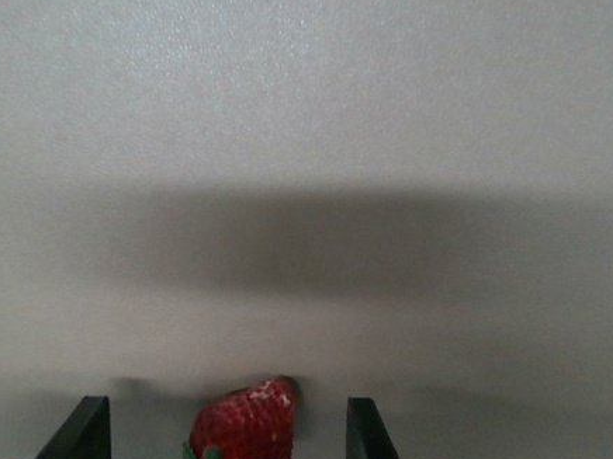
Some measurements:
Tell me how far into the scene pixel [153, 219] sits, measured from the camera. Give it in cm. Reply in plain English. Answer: Approximately 15.4 centimetres.
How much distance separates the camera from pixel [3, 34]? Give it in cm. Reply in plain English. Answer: Roughly 14.4 centimetres.
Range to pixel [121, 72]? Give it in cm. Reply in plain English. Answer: The camera is 14.7 centimetres from pixel [121, 72].
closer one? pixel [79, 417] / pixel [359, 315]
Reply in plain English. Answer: Pretty sure it's pixel [79, 417].
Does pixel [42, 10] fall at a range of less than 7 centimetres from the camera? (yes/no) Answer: No.
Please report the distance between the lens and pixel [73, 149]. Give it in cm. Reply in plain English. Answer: 15.0 centimetres.
